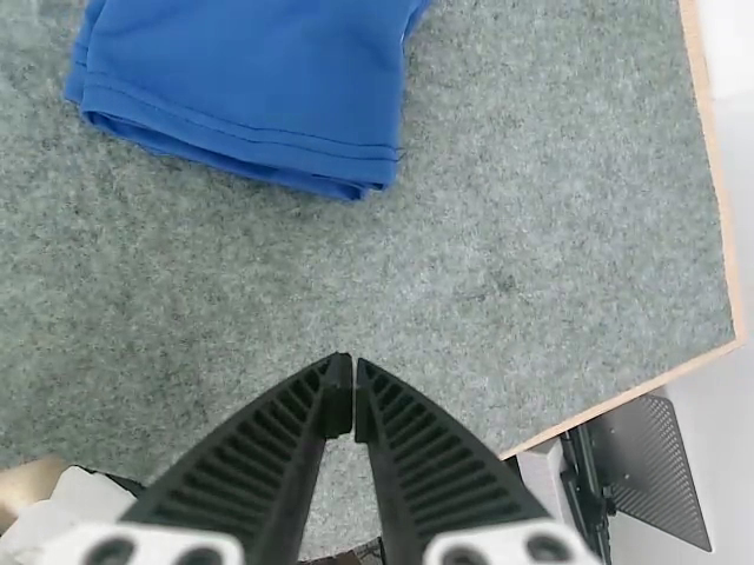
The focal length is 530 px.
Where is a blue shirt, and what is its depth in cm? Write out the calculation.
Location: (247, 84)
Endpoints: (77, 39), (400, 102)
Apparent size = sqrt((400 - 77)^2 + (102 - 39)^2) = 329 px
Actual size: about 14.2 cm
Depth = focal length * actual size / apparent size = 530 * 14.2 / 329 = 22.9 cm
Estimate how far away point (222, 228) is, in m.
0.26
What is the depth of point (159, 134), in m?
0.24
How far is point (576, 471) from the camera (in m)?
0.94
